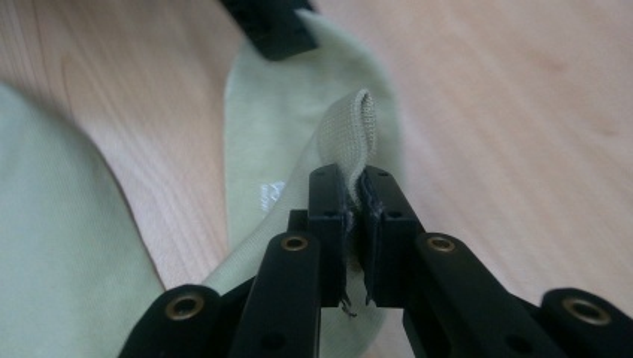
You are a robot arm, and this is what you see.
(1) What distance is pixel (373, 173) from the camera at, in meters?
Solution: ~0.095 meters
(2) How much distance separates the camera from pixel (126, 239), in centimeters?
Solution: ~12.9 centimeters
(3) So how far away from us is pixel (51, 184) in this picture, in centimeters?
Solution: ~12.4 centimeters
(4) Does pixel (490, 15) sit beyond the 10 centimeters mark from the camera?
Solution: yes
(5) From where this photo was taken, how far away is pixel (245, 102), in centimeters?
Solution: ~14.4 centimeters
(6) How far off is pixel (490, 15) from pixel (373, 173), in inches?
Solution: ~5.9 inches
